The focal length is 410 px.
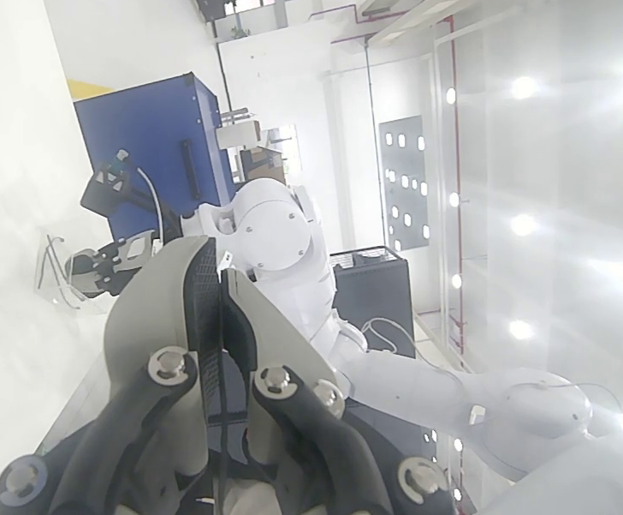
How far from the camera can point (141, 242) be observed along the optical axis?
44.1 cm

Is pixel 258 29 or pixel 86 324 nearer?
pixel 86 324

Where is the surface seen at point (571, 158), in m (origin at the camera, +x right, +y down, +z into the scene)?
(2.551, -0.970, 4.557)

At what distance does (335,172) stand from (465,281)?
8.346 ft

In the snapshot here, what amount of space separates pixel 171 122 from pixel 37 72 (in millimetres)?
406

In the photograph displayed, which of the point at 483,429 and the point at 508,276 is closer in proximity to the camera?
the point at 483,429

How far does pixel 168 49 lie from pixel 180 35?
0.934 meters

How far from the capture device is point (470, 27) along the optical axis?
5625mm

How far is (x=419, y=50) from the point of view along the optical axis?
22.448 feet

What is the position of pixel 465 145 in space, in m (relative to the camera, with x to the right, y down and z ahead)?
(2.000, -1.477, 5.928)

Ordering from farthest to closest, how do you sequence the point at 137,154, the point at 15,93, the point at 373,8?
the point at 373,8 → the point at 137,154 → the point at 15,93

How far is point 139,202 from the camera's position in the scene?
38.6 cm

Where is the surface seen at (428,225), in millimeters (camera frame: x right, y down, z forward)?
(1817, -494, 6986)

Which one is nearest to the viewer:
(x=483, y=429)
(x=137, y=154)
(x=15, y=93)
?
(x=15, y=93)

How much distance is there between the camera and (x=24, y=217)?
402mm

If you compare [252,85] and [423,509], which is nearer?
[423,509]

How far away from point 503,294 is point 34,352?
5899mm

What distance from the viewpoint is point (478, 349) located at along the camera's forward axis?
6.197 meters

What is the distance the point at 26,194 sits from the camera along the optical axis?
41.6 centimetres

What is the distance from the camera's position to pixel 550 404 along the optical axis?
0.526 meters

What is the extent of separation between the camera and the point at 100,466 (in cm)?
6.4

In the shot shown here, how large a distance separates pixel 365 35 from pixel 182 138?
22.152ft

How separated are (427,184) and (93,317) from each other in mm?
6761
